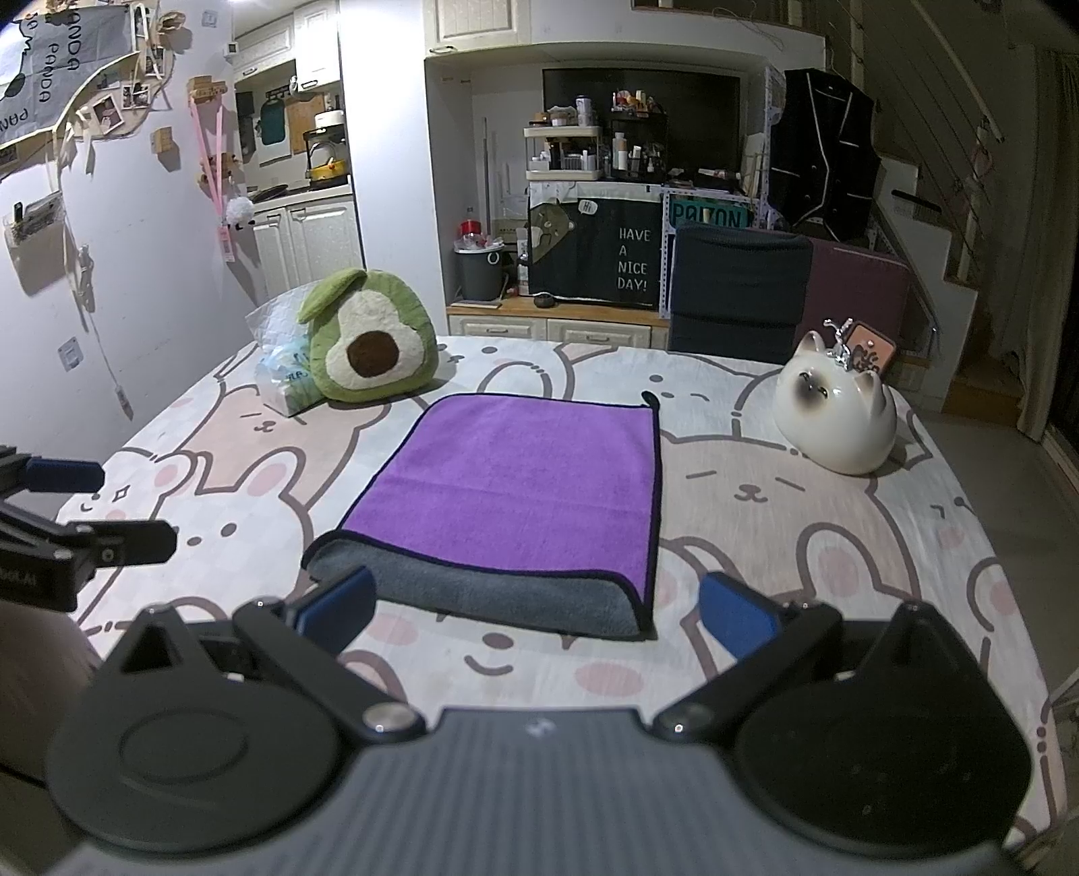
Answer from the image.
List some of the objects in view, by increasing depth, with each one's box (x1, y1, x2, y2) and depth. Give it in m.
1. white cat figurine: [773, 331, 897, 475], 0.473 m
2. purple towel: [339, 394, 660, 637], 0.474 m
3. clear plastic bag: [246, 283, 324, 416], 0.613 m
4. avocado plush toy: [297, 269, 438, 402], 0.620 m
5. dark fabric chair: [668, 224, 813, 364], 1.221 m
6. black jacket: [769, 69, 880, 241], 1.496 m
7. black television: [543, 67, 742, 179], 1.877 m
8. green license plate: [670, 197, 750, 228], 1.878 m
9. black trash bin: [456, 245, 503, 301], 2.309 m

